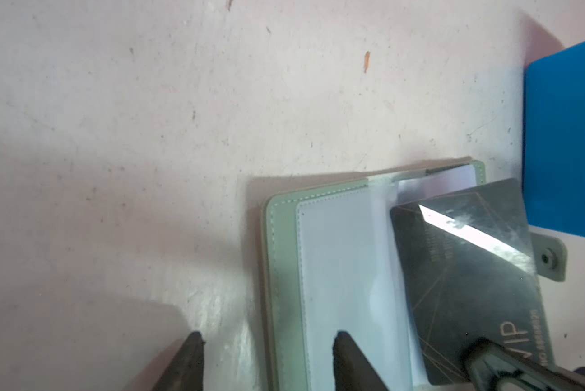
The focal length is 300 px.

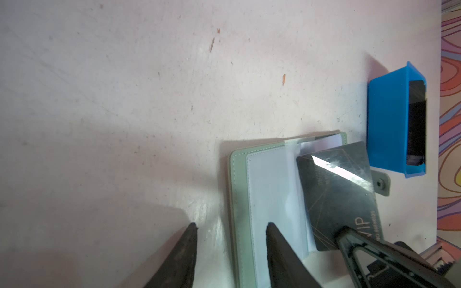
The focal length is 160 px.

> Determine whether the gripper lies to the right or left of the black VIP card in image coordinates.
left
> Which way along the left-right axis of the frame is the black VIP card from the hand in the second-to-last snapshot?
right
